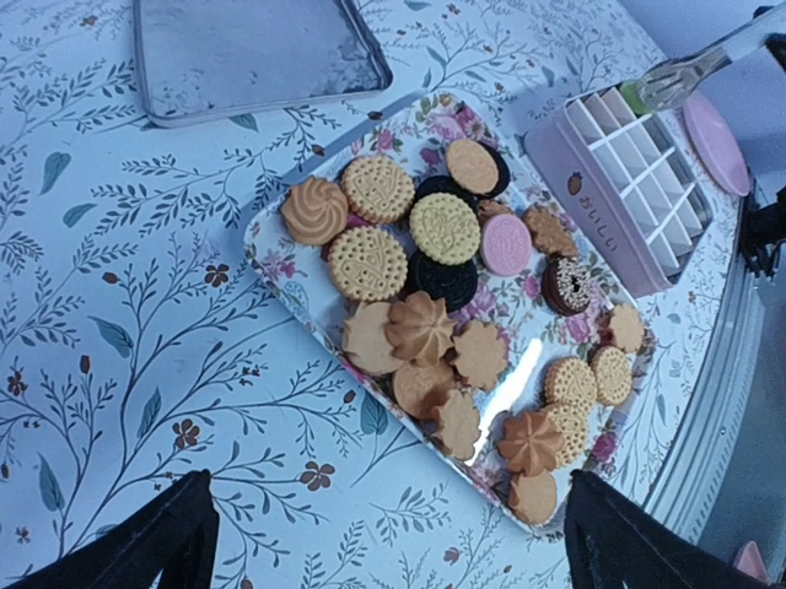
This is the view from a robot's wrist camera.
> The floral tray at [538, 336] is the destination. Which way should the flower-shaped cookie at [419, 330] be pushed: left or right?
right
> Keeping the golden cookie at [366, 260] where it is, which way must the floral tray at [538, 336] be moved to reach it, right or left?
left
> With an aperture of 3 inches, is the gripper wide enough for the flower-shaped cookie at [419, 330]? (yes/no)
Yes
